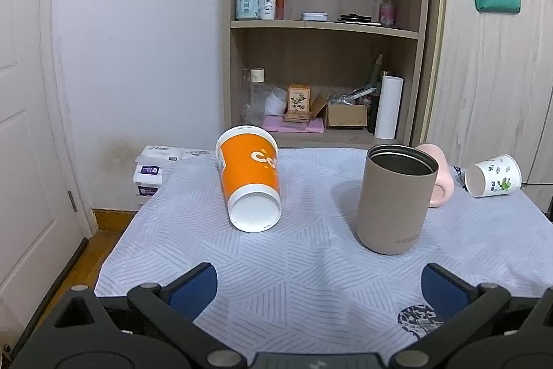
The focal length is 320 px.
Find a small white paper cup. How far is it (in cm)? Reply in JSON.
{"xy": [494, 176], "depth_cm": 43.2}
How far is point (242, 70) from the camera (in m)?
0.828
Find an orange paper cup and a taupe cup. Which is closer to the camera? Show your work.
Orange paper cup: at (246, 149), depth ≈ 37.7 cm
Taupe cup: at (398, 180), depth ≈ 28.5 cm
Comparison: 28.5 < 37.7
Closer to the camera: taupe cup
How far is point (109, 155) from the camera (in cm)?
116.4
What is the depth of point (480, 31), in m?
0.609
